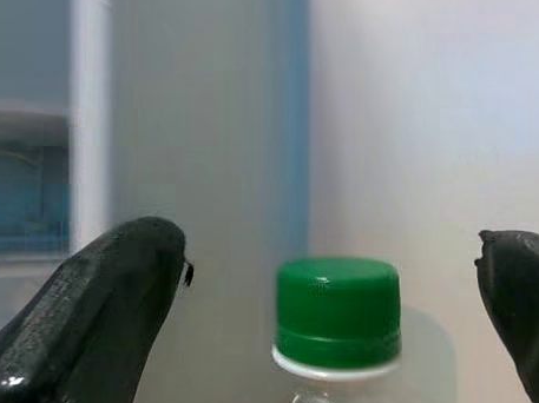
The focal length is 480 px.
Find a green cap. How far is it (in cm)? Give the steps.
Location: (336, 311)
Edge pixels: (276, 313), (400, 313)
Apparent size = 400 - 276 = 124 px
True size ≈ 2.4 cm
Distance from the camera = focal length · true size / apparent size = 480 · 2.4 / 124 = 9.3 cm
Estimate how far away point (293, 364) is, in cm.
9.0
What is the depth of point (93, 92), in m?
0.09
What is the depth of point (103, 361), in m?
0.07
